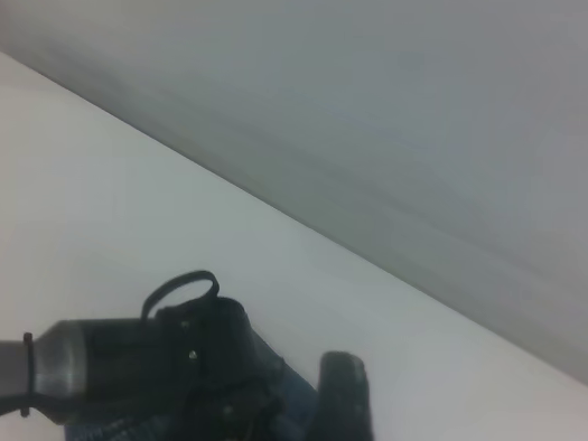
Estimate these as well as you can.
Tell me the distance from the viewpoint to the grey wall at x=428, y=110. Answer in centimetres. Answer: 67.9 centimetres, roughly.
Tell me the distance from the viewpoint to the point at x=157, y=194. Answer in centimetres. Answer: 85.2 centimetres, roughly.
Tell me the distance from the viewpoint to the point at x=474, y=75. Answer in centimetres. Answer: 62.1 centimetres, roughly.
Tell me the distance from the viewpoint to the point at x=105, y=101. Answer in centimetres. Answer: 100.8 centimetres, roughly.
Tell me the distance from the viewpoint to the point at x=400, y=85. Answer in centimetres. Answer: 67.6 centimetres, roughly.
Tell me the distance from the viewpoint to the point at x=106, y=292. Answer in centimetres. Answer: 75.9 centimetres, roughly.
